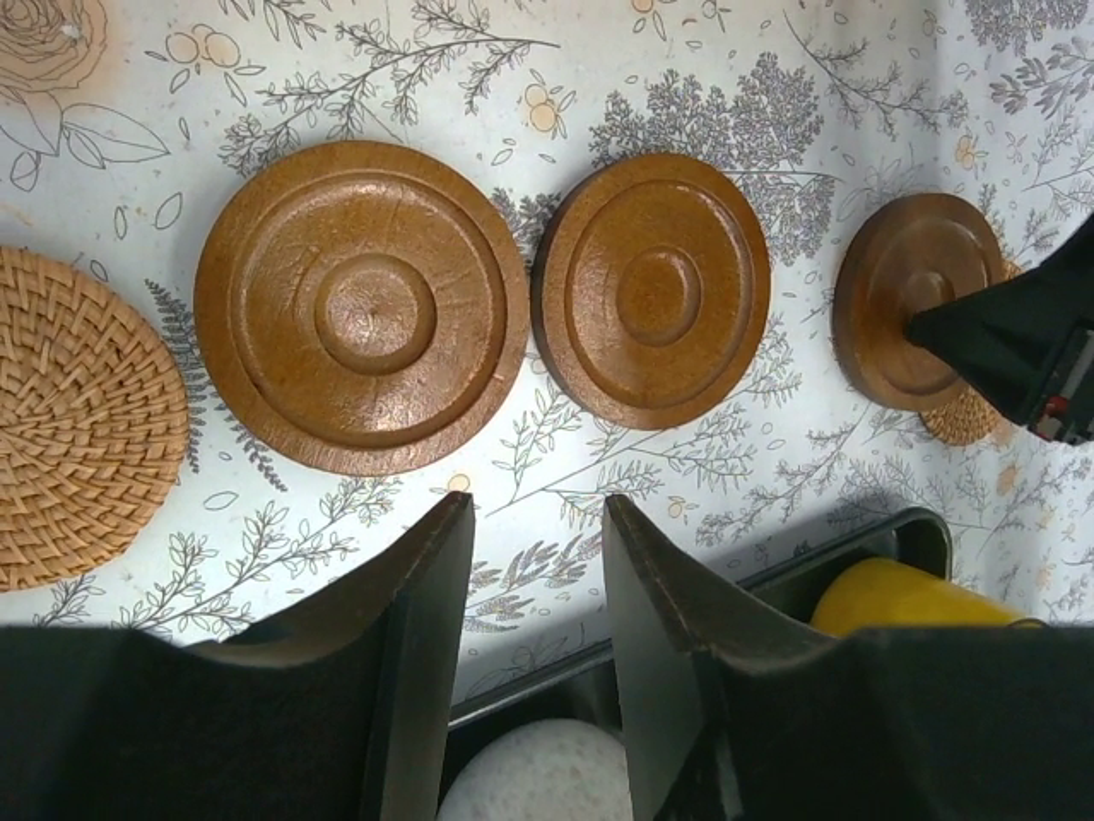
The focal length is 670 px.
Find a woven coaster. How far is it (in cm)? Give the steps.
Pixel: (77, 419)
Edges: (94, 281), (94, 567)
Apparent size = 567 − 281 = 286 px
Actual size ≈ 8.6 cm
Depth = focal length × actual size ÷ apparent size = 670 × 8.6 ÷ 286 = 20.1 cm
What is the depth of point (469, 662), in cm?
27.6
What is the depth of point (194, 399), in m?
0.210
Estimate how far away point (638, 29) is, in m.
0.249
